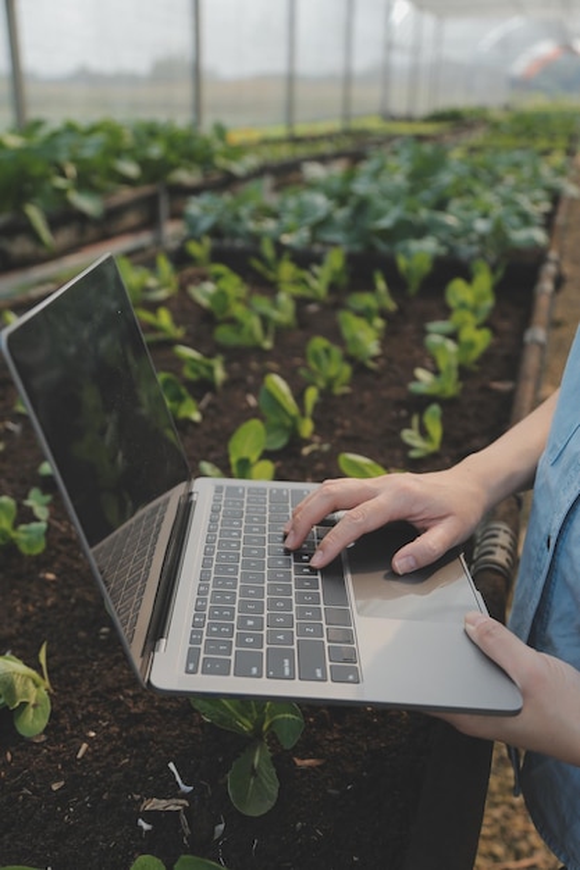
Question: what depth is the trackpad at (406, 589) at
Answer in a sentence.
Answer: The trackpad at (406, 589) has a depth from the camera of 82 centimetres.

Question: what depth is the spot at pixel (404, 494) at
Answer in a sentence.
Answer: The spot at pixel (404, 494) has a depth from the camera of 83 centimetres.

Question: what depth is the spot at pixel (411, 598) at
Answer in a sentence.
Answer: The spot at pixel (411, 598) has a depth from the camera of 81 centimetres.

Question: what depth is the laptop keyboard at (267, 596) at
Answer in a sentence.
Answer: The laptop keyboard at (267, 596) has a depth from the camera of 80 centimetres.

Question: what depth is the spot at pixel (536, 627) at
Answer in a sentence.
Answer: The spot at pixel (536, 627) has a depth from the camera of 86 centimetres.

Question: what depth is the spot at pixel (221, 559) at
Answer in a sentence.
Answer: The spot at pixel (221, 559) has a depth from the camera of 85 centimetres.

